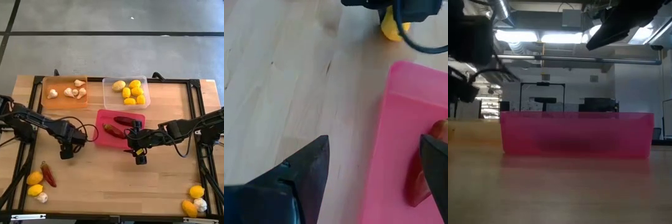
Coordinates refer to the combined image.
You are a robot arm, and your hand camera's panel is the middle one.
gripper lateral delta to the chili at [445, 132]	Right 11 centimetres
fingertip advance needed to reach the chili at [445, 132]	14 centimetres
